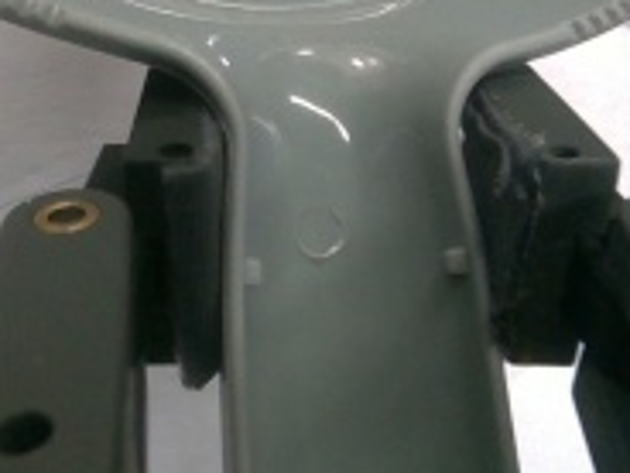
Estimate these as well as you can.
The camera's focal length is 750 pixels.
the spot at (83, 1) camera distance - 9.3 cm
Euclidean the spot at (203, 56)–the spot at (261, 454) - 4.9 cm
the spot at (203, 56) depth value - 9.5 cm
